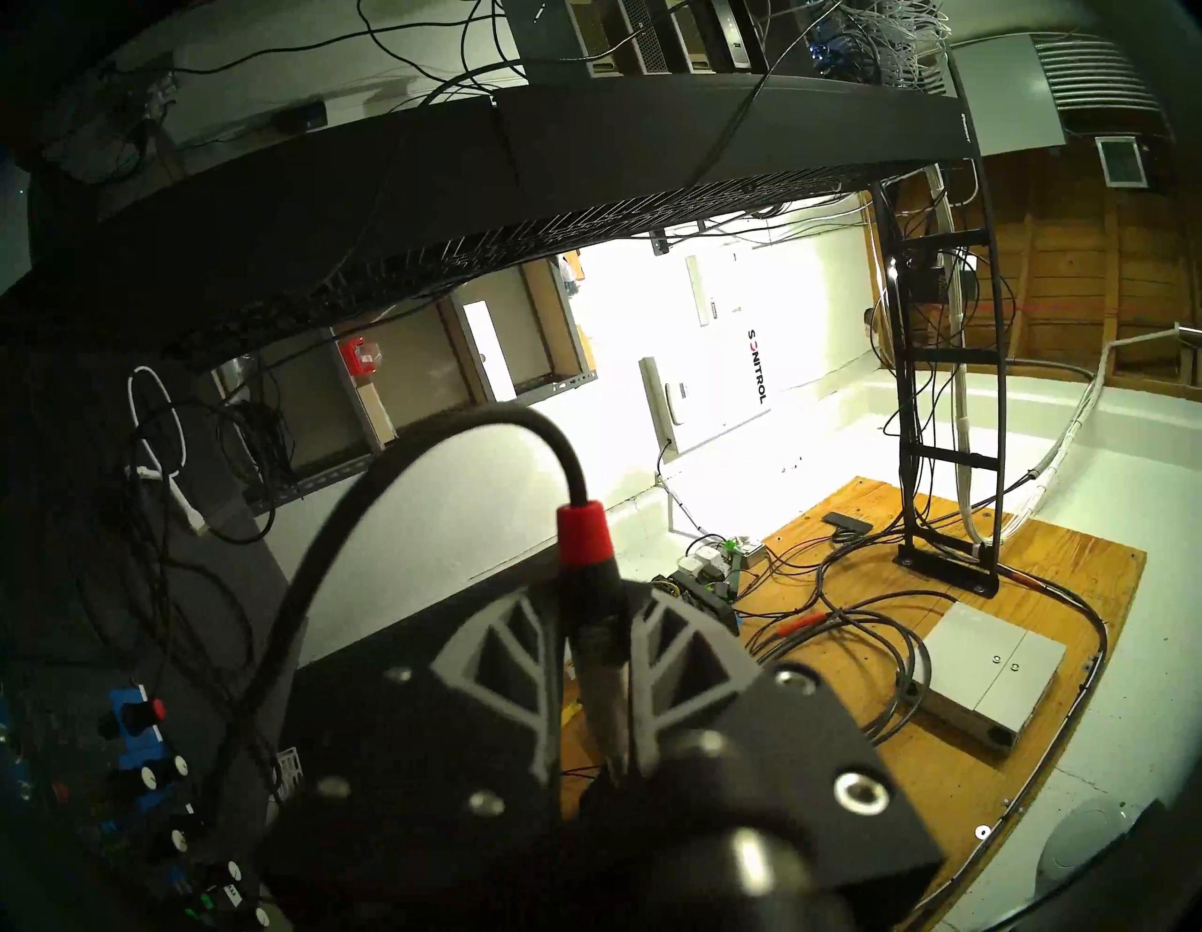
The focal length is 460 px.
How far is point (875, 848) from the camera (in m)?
0.04
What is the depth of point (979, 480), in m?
1.61
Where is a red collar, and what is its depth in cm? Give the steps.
Pixel: (582, 538)
Edges: (576, 506), (589, 565)
Span in pixels = √((589 − 576)² + (565 − 506)²) = 60 px
Physical span ≈ 1.5 cm
Distance from the camera = focal length × physical span / span in pixels = 460 × 1.5 / 60 = 11.5 cm
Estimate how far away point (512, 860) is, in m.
0.05
